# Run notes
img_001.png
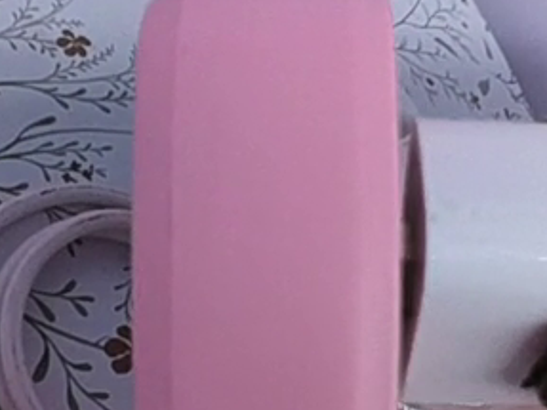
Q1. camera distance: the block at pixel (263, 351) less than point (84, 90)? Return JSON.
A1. {"answer": true}

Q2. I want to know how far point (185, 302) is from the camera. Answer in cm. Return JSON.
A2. {"answer_cm": 6.8}

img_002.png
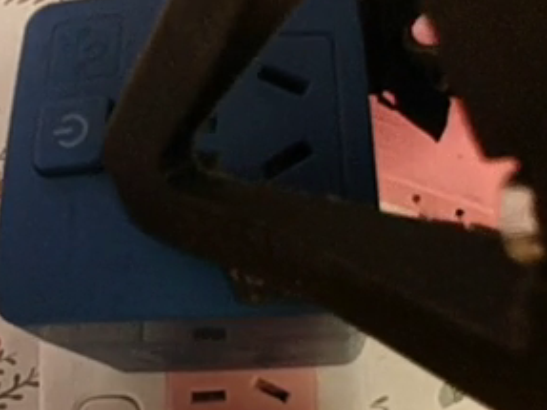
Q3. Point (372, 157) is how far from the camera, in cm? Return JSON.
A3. {"answer_cm": 9.1}

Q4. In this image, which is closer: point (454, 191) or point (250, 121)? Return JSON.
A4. {"answer": "point (250, 121)"}

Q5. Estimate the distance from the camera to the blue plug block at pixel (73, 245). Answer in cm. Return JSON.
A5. {"answer_cm": 8.9}

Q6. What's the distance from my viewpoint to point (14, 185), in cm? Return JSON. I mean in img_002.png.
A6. {"answer_cm": 9.4}

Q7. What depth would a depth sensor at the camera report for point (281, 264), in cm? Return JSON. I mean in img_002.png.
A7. {"answer_cm": 7.1}

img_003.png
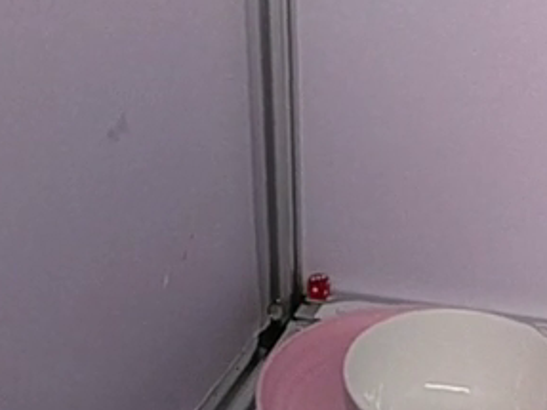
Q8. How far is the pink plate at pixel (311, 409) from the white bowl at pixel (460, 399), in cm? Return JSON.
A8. {"answer_cm": 8.5}

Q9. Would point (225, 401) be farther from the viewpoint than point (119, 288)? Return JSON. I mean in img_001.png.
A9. {"answer": false}

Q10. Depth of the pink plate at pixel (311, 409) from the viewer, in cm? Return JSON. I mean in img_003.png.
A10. {"answer_cm": 35.6}

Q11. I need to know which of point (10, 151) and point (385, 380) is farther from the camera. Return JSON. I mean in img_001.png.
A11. {"answer": "point (10, 151)"}

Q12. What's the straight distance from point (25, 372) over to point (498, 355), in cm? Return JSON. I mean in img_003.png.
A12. {"answer_cm": 23.8}

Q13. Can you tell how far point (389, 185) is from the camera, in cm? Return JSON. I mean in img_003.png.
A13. {"answer_cm": 51.9}

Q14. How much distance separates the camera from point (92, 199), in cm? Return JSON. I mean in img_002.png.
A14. {"answer_cm": 9.1}

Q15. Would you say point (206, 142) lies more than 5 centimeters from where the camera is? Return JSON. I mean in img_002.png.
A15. {"answer": true}

